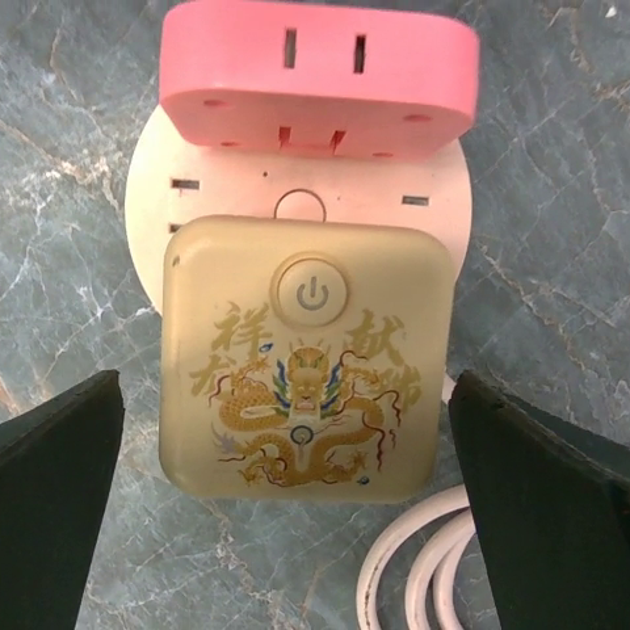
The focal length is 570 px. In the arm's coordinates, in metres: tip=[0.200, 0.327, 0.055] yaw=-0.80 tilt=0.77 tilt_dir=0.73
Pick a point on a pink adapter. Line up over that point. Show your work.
Pink adapter: pixel (316, 112)
Spot straight below the gripper: (286, 380)
Gap right in the picture ~ 0.005 m
Gap up in the picture ~ 0.062 m
Picture right, in the arm's axes = (cos(yaw), sin(yaw)) = (cos(-0.80), sin(-0.80)) = (0.697, -0.717)
Picture up, in the arm's axes = (-sin(yaw), cos(yaw)) = (0.717, 0.697)
Move = gap right * picture right + gap up * picture up = 0.005 * (0.697, -0.717) + 0.062 * (0.717, 0.697) = (0.048, 0.040) m
Target = tip + move = (0.200, 0.327) + (0.048, 0.040) = (0.248, 0.367) m
Length of the move = sqrt(0.048**2 + 0.040**2) = 0.062 m
Already lined up (within 0.02 m)? 0.062 >= 0.02, so no
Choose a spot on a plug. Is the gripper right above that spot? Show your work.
Plug: pixel (297, 79)
Spot straight below the gripper: (286, 380)
Gap right in the picture ~ 0.001 m
Gap up in the picture ~ 0.066 m
Picture right, in the arm's axes = (cos(yaw), sin(yaw)) = (cos(-0.80), sin(-0.80)) = (0.697, -0.717)
Picture up, in the arm's axes = (-sin(yaw), cos(yaw)) = (0.717, 0.697)
Move = gap right * picture right + gap up * picture up = 0.001 * (0.697, -0.717) + 0.066 * (0.717, 0.697) = (0.048, 0.045) m
Target = tip + move = (0.200, 0.327) + (0.048, 0.045) = (0.248, 0.372) m
Length of the move = sqrt(0.048**2 + 0.045**2) = 0.066 m
Lined up (within 0.02 m)? 0.066 >= 0.02, so no
